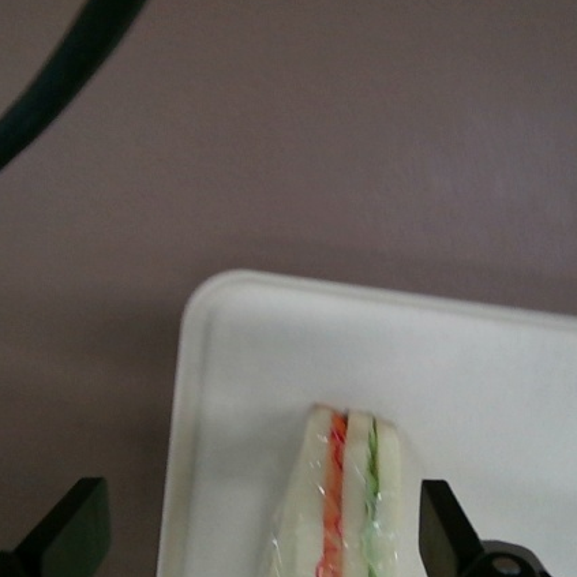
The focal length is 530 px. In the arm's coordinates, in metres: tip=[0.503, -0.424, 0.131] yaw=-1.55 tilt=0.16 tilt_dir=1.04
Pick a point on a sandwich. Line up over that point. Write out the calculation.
Sandwich: pixel (338, 529)
Where the gripper would land: (314, 394)
Offset right in the picture ~ 0.016 m
Offset up in the picture ~ -0.053 m
Picture right, in the arm's axes = (cos(yaw), sin(yaw)) = (cos(-1.55), sin(-1.55)) = (0.021, -1.000)
Picture up, in the arm's axes = (-sin(yaw), cos(yaw)) = (1.000, 0.021)
Move = offset right * picture right + offset up * picture up = 0.016 * (0.021, -1.000) + (-0.053) * (1.000, 0.021) = (-0.053, -0.017) m
Goal = tip + move = (0.503, -0.424) + (-0.053, -0.017) = (0.450, -0.441) m
Length of the move = sqrt((-0.053)**2 + (-0.017)**2) = 0.056 m
Lined up before the move (within 0.02 m)? 0.056 >= 0.02, so no
